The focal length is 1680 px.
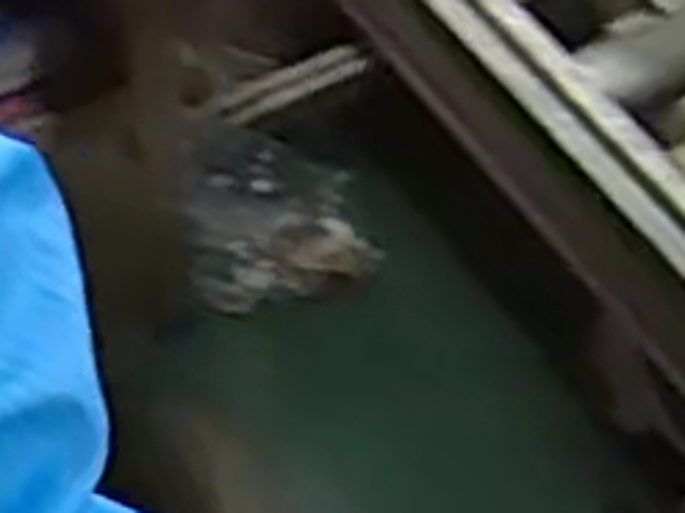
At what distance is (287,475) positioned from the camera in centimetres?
168.6

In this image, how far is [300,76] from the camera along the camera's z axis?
5.846 ft

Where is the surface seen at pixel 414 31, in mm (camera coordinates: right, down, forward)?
(41, -129, 968)

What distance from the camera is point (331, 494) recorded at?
65.67 inches

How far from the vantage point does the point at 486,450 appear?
5.445 feet

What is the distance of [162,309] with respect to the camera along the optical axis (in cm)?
181.4

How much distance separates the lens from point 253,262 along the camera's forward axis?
5.924 feet

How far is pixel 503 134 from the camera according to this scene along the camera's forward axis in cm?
91.8

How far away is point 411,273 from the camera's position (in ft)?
5.84

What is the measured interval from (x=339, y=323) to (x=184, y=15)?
36.7 cm

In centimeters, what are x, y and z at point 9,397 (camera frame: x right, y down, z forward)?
(-7.9, 3.3, 39.3)

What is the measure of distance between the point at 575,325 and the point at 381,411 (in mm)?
212

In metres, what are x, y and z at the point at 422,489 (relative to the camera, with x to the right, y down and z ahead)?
(0.078, 0.228, 1.652)

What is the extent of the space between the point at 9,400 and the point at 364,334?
1377 mm

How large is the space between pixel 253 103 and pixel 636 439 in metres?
0.54

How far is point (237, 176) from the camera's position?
5.478ft
